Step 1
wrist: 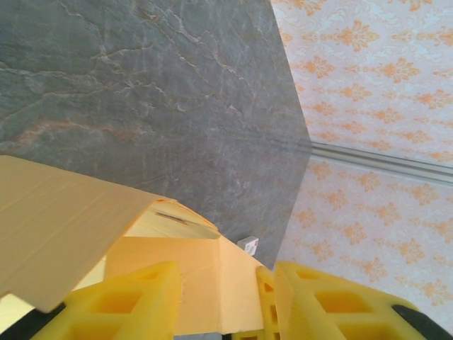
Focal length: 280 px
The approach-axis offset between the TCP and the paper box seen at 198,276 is 11 millimetres.
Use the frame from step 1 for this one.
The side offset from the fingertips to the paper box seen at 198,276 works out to 11 millimetres left.
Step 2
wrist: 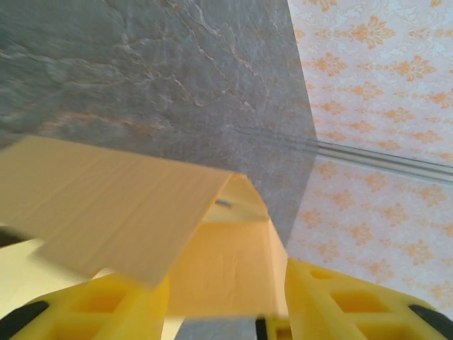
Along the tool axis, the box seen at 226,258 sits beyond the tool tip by 9 millimetres.
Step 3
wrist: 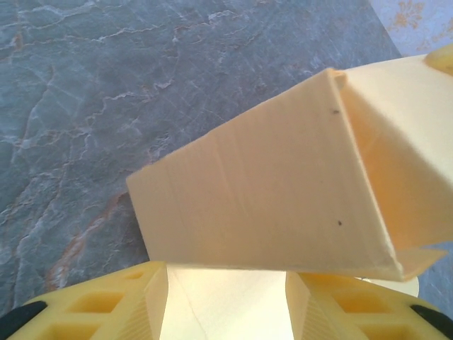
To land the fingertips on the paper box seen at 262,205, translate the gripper 9 millimetres right, 32 millimetres up and 8 millimetres back.
